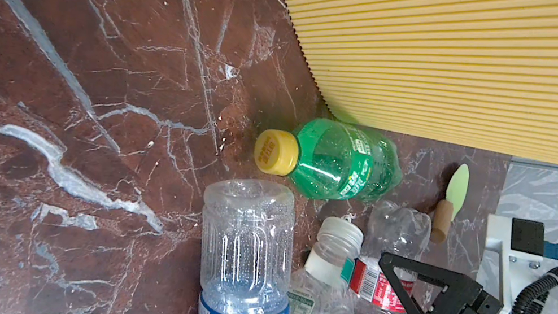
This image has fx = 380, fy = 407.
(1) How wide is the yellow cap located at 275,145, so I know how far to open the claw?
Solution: 3.2cm
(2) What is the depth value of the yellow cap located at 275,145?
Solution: 26.7cm
